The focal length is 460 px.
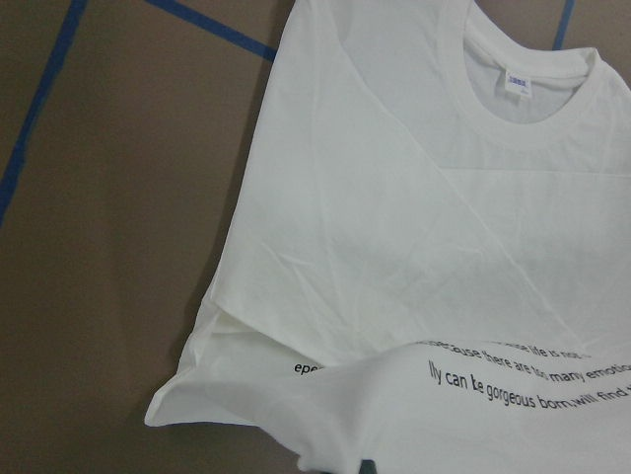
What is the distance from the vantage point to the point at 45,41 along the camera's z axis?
319 mm

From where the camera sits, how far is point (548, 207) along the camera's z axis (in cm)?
45.3

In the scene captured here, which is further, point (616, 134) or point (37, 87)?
point (616, 134)

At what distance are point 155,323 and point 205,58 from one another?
205 millimetres

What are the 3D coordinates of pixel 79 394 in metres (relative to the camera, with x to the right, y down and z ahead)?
(-0.172, 0.112, 0.333)

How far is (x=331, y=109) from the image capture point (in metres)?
0.38

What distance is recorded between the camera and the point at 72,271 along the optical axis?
0.33 meters

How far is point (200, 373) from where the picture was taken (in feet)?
1.17

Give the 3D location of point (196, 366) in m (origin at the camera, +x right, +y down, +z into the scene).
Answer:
(-0.092, 0.098, 0.356)

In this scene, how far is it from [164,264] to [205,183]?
69 mm

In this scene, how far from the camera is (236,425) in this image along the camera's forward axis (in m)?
0.37

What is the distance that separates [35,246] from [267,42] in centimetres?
23.0

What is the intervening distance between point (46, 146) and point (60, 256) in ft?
0.26

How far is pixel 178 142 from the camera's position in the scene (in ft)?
1.14

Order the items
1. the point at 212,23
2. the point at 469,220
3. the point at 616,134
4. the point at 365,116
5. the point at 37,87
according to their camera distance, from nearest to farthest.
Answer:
the point at 37,87 < the point at 212,23 < the point at 365,116 < the point at 469,220 < the point at 616,134

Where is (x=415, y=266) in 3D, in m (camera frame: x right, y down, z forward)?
(0.089, 0.024, 0.411)

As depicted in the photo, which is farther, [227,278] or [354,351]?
[354,351]

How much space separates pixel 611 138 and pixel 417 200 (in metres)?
0.24

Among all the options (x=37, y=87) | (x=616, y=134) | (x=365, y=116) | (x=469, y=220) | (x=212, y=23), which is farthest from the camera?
(x=616, y=134)

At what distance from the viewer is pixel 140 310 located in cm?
34.3

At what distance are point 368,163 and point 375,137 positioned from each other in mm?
23

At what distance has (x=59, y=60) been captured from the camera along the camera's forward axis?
322 mm

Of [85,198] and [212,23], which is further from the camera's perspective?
[212,23]
